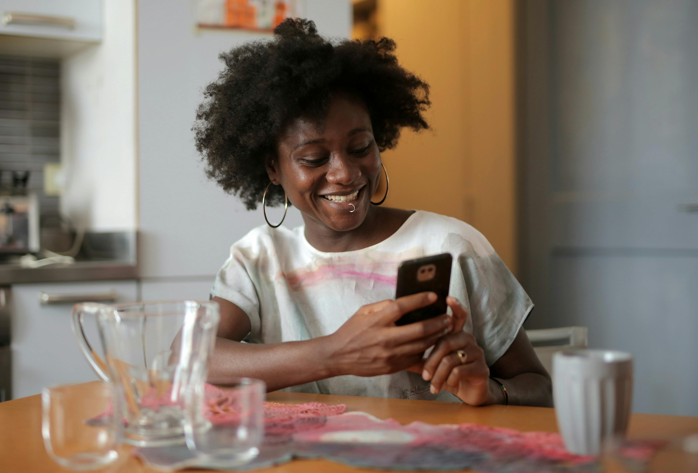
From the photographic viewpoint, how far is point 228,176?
1.52 meters

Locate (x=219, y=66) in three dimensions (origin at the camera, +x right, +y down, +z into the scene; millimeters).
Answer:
(-442, -580, 2293)

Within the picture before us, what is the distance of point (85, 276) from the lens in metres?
2.11

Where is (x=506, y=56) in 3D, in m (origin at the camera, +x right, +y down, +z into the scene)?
(0.69, -0.79, 2.94)

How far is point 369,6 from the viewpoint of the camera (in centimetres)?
296

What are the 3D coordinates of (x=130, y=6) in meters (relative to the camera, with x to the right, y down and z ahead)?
(-0.72, -0.75, 2.20)

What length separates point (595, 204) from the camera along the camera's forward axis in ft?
8.86

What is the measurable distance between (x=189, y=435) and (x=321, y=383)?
0.60m

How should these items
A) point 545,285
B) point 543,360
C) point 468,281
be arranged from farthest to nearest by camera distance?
point 545,285, point 543,360, point 468,281

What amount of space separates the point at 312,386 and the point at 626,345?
1770 mm

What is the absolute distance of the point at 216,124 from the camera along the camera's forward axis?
145 cm

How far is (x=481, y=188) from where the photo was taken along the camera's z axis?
118 inches

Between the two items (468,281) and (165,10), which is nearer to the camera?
(468,281)

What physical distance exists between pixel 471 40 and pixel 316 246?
191 centimetres

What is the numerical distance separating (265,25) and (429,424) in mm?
1808

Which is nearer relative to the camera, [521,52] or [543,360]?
[543,360]

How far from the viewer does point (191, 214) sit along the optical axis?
2266mm

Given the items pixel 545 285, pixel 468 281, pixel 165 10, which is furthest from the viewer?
pixel 545 285

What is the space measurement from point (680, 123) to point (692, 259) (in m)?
0.50

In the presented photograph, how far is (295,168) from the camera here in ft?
4.43

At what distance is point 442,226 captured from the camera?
4.48 feet

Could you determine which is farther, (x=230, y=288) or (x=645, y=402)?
(x=645, y=402)

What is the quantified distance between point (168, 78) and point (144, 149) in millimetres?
253
